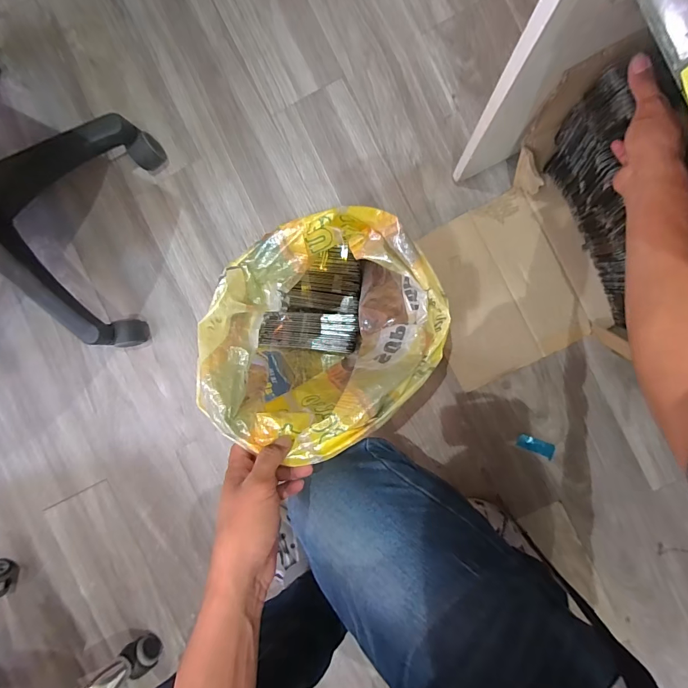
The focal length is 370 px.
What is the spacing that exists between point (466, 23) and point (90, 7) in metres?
0.663

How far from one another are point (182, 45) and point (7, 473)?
2.884ft

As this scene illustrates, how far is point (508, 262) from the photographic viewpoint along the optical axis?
2.137 feet

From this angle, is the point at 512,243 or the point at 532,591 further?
the point at 512,243

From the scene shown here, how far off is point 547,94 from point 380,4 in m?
0.397

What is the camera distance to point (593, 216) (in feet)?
1.934

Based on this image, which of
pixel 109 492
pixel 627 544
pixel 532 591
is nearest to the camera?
pixel 532 591

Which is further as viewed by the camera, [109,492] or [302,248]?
[109,492]

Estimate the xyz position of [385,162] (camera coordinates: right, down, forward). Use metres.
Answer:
(0.076, -0.335, 0.683)

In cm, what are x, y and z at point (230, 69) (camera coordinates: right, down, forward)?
(-20.3, -48.9, 65.9)

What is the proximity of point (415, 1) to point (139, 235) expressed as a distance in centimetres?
65.4

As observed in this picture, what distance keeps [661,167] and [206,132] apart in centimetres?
69.5

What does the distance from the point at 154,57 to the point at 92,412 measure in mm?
669

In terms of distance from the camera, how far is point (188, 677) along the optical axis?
26.4 centimetres

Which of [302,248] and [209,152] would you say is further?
[209,152]

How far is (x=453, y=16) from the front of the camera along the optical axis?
64.5 centimetres

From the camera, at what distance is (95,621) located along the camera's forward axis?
0.717 m

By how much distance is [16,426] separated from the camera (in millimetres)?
744

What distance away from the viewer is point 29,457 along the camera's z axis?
2.411 feet

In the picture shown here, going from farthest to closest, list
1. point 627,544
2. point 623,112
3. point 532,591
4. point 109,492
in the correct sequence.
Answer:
point 109,492, point 627,544, point 623,112, point 532,591

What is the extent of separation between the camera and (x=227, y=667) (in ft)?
0.894

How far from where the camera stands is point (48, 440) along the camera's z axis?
731 millimetres

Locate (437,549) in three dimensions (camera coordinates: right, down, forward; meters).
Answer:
(0.097, 0.212, 0.382)
